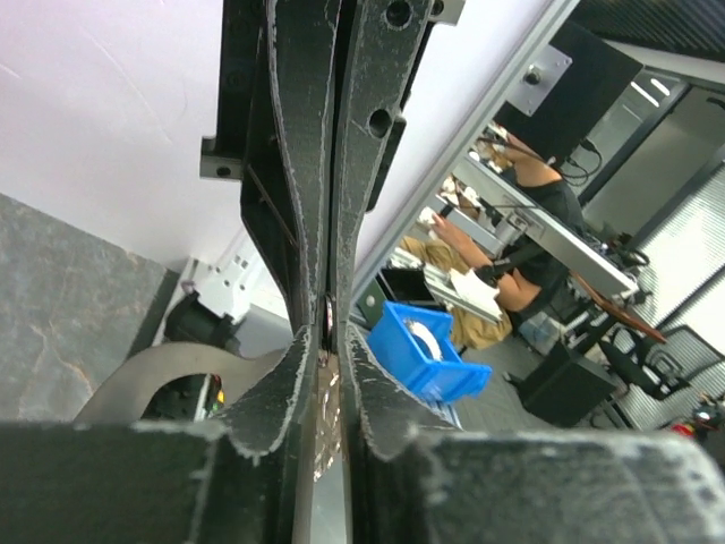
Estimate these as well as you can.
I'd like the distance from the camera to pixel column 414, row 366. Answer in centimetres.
Roughly 85.8 centimetres

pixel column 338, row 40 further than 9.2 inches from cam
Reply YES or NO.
NO

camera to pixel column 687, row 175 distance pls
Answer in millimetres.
Roughly 4390 millimetres

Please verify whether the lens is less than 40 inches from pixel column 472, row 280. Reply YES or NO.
NO

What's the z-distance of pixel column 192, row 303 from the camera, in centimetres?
Roughly 56.9 centimetres

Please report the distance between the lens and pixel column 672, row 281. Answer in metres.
Roughly 4.174 metres

